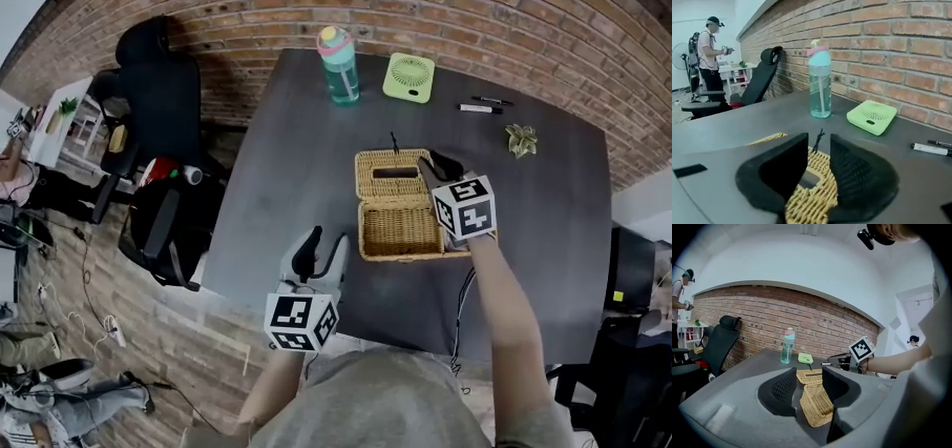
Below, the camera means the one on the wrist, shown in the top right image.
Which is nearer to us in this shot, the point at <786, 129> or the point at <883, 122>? point at <883, 122>
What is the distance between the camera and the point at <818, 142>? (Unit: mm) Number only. 346
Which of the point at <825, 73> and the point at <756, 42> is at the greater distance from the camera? point at <756, 42>
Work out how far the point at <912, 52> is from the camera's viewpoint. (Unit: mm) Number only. 276
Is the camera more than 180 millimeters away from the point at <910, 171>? Yes.
